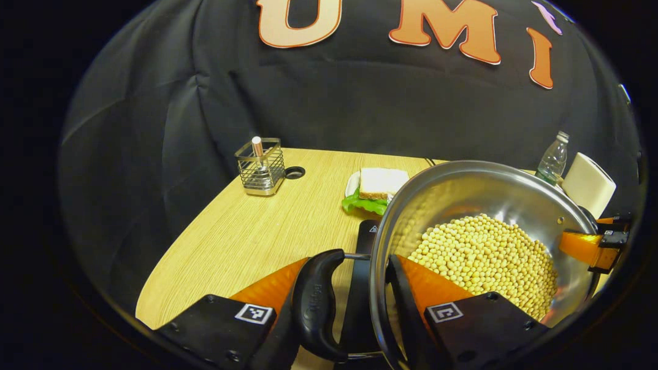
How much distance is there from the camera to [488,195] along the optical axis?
18.9cm

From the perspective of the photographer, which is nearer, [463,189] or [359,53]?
[463,189]

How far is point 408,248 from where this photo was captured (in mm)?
176

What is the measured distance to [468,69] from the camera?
370mm

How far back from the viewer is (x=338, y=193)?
0.467m

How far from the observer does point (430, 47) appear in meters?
0.359

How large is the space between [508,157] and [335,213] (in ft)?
2.085

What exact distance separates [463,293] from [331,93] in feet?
1.988

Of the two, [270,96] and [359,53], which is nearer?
[359,53]

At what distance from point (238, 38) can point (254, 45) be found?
0.276ft

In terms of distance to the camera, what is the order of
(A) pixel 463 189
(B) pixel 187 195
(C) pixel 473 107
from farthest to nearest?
(B) pixel 187 195, (C) pixel 473 107, (A) pixel 463 189

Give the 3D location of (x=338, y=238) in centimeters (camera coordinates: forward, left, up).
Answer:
(34.8, -1.7, -11.3)

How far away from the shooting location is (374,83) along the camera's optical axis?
48.5cm

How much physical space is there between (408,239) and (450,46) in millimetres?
582

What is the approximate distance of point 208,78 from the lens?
50.3cm

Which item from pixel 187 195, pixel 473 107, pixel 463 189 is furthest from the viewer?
pixel 187 195

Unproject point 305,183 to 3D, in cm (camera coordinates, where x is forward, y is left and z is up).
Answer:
(50.9, 6.3, 0.5)

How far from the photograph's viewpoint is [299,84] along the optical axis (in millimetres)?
531

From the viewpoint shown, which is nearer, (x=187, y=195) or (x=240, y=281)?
(x=240, y=281)

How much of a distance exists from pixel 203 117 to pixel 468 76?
36.75 inches

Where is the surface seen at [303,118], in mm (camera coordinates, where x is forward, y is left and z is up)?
(619, 88, 250)

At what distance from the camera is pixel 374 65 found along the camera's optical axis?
443 mm

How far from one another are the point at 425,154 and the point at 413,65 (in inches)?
13.98
